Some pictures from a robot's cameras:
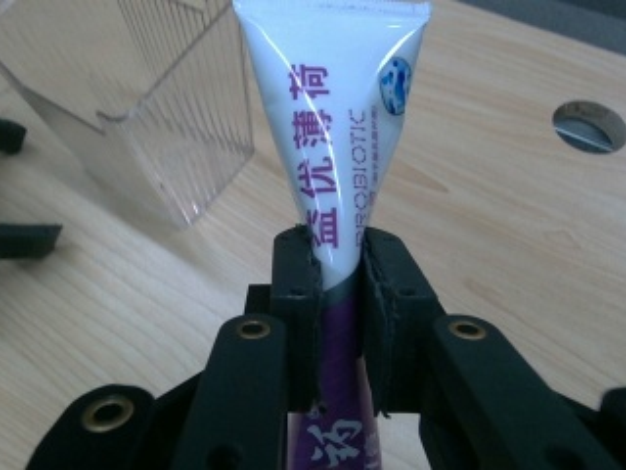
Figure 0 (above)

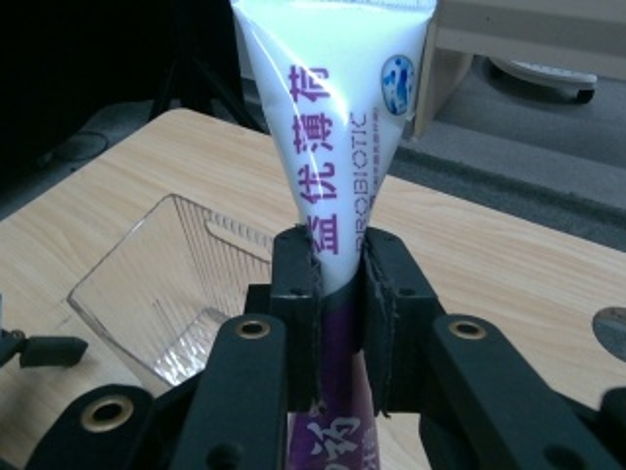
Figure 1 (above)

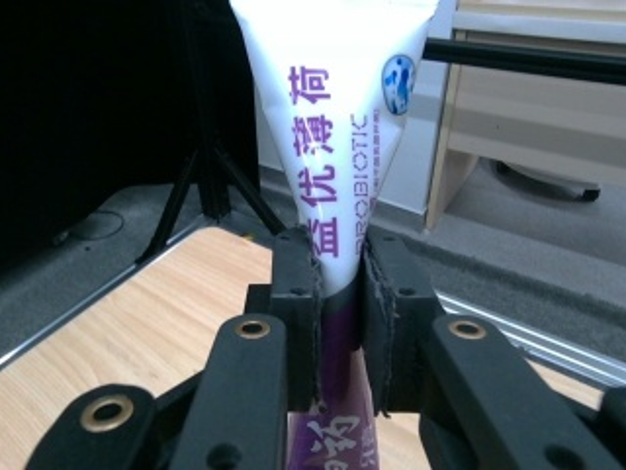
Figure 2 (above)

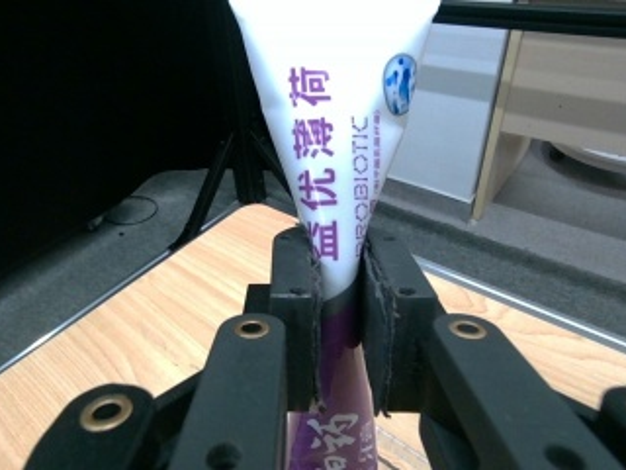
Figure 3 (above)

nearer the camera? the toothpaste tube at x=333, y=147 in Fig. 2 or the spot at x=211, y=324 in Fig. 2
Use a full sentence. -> In the depth comparison of the toothpaste tube at x=333, y=147 in Fig. 2 and the spot at x=211, y=324 in Fig. 2, the closer one is the toothpaste tube at x=333, y=147 in Fig. 2.
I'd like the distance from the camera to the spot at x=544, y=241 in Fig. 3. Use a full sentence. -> The spot at x=544, y=241 in Fig. 3 lies at roughly 1.342 metres from the camera.
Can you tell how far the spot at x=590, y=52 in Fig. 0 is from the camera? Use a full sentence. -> The spot at x=590, y=52 in Fig. 0 has a depth from the camera of 0.344 metres.
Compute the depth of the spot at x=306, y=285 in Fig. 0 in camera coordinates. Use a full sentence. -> The spot at x=306, y=285 in Fig. 0 appears at a camera distance of 0.080 metres.
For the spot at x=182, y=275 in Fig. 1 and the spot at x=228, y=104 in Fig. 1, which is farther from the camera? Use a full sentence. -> Between the spot at x=182, y=275 in Fig. 1 and the spot at x=228, y=104 in Fig. 1, the one lying at greater depth is the spot at x=228, y=104 in Fig. 1.
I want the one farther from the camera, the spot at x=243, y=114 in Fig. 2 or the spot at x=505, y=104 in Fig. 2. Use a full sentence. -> Given the spot at x=243, y=114 in Fig. 2 and the spot at x=505, y=104 in Fig. 2, the farther one from the lens is the spot at x=243, y=114 in Fig. 2.
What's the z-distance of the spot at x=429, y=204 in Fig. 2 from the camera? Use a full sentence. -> Along the camera's viewing axis, the spot at x=429, y=204 in Fig. 2 is 1.481 metres out.
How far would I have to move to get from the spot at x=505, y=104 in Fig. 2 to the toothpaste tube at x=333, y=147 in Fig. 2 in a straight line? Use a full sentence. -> Going straight from the spot at x=505, y=104 in Fig. 2 to the toothpaste tube at x=333, y=147 in Fig. 2 covers 1.286 metres.
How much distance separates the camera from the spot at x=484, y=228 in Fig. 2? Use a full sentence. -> Relative to the camera, the spot at x=484, y=228 in Fig. 2 sits at a depth of 1.538 metres.
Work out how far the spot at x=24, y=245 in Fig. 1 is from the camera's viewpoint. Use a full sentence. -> The spot at x=24, y=245 in Fig. 1 lies at roughly 0.401 metres from the camera.
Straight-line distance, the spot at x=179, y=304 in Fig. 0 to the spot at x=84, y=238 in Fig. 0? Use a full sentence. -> In the real scene, the spot at x=179, y=304 in Fig. 0 and the spot at x=84, y=238 in Fig. 0 are separated by 0.081 metres, point to point.
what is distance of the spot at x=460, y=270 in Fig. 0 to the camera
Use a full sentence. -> The spot at x=460, y=270 in Fig. 0 sits 0.257 metres from the camera.
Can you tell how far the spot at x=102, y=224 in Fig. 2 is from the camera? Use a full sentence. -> In camera coordinates, the spot at x=102, y=224 in Fig. 2 has a depth of 1.647 metres.
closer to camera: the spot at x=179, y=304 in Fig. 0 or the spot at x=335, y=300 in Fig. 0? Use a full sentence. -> Between the spot at x=179, y=304 in Fig. 0 and the spot at x=335, y=300 in Fig. 0, the one more in the foreground is the spot at x=335, y=300 in Fig. 0.
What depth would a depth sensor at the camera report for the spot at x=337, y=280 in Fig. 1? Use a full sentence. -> As far as I can tell, the spot at x=337, y=280 in Fig. 1 is 0.093 metres from the camera.
